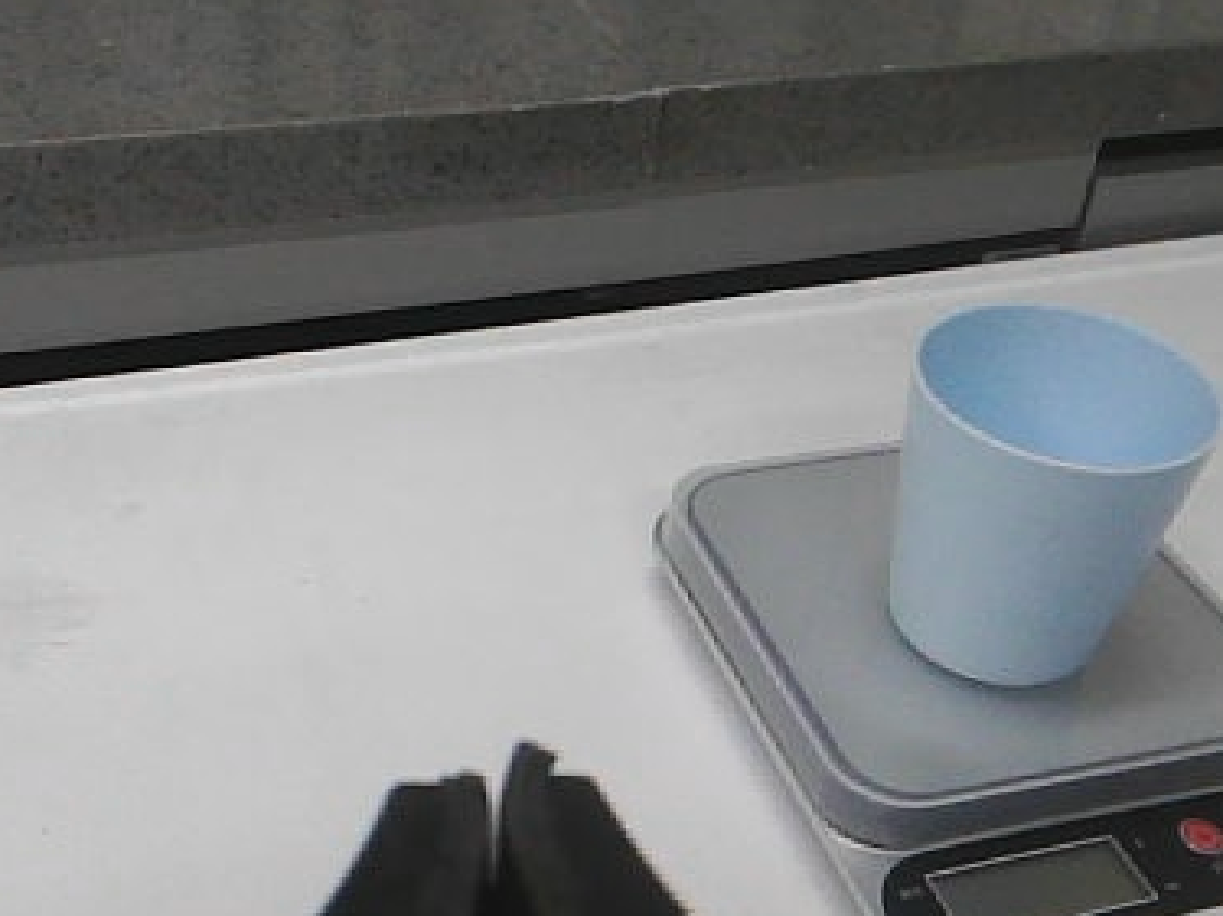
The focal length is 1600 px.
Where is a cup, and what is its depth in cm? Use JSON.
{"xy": [1061, 431], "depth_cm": 44.1}
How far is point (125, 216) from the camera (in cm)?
56.1
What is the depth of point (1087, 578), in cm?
40.2
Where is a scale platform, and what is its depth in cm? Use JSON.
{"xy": [1107, 839], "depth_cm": 41.4}
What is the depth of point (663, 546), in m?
0.50
